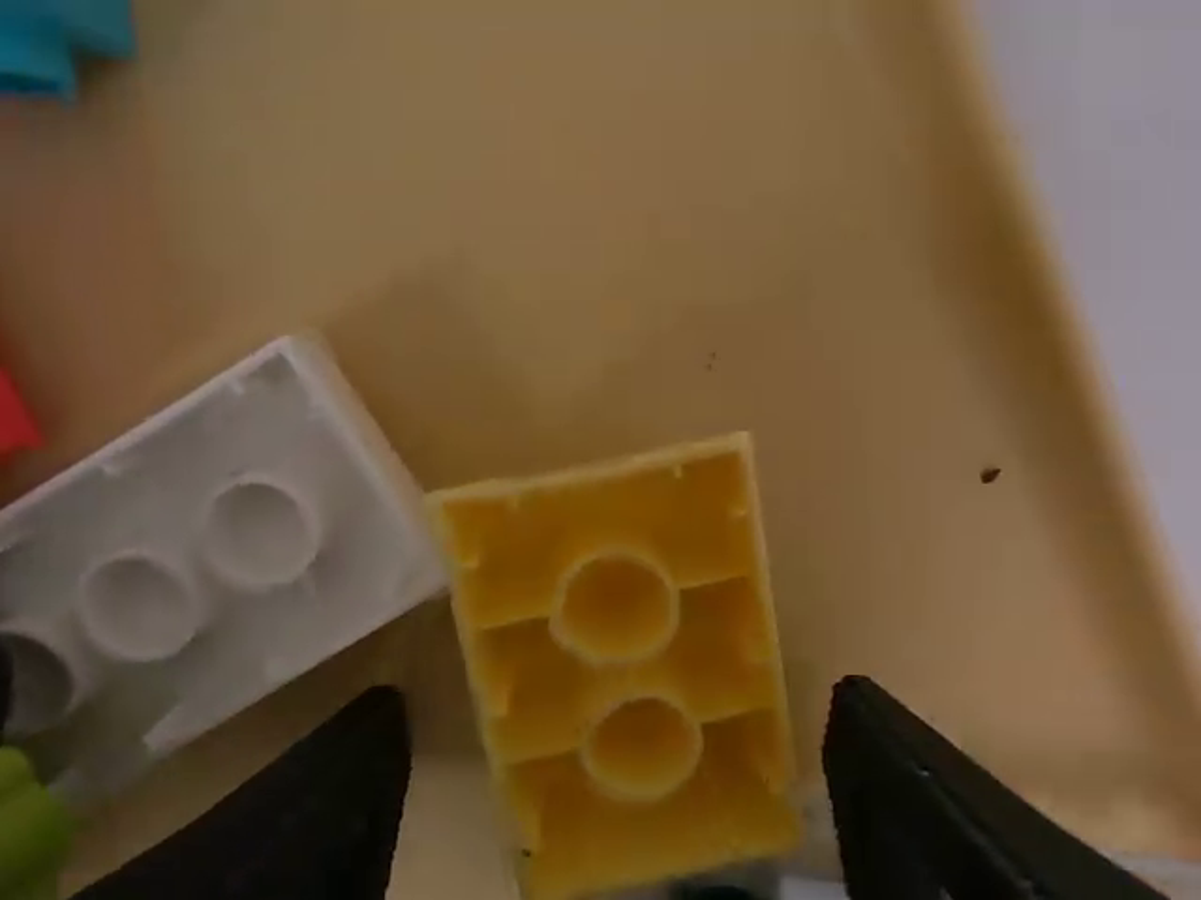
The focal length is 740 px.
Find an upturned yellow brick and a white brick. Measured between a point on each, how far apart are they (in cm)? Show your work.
Upturned yellow brick: pixel (623, 657), depth ≈ 8.0 cm
White brick: pixel (228, 544), depth ≈ 8.1 cm
Gap in the image plane ≈ 4.6 cm
Depth gap = 8.1 - 8.0 = 0.1 cm
Distance = sqrt(gap in the image plane^2 + depth gap^2) = sqrt(4.6^2 + 0.1^2) = 4.6 cm
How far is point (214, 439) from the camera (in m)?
0.08
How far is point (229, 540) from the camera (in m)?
0.08
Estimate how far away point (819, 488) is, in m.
0.10
